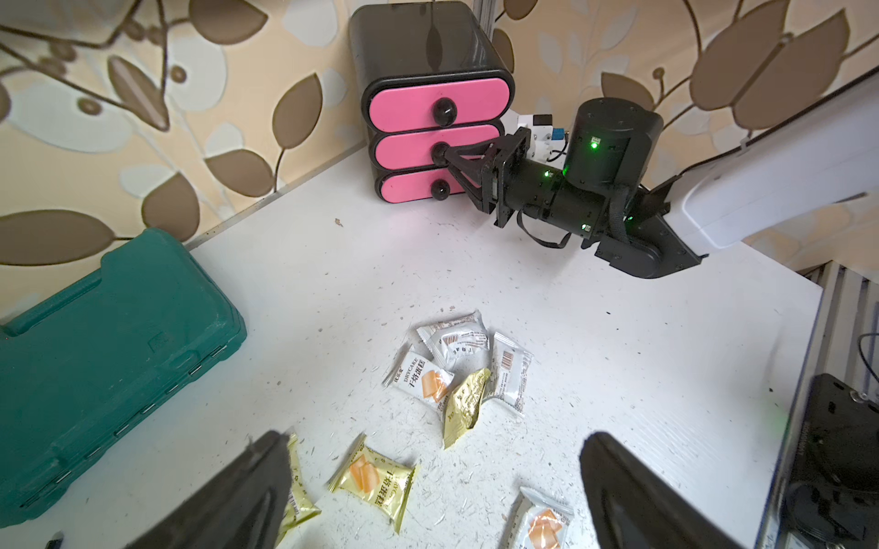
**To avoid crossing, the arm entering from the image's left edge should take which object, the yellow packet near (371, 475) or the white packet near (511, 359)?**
the yellow packet

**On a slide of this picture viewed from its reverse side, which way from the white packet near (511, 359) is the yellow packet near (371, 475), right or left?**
right

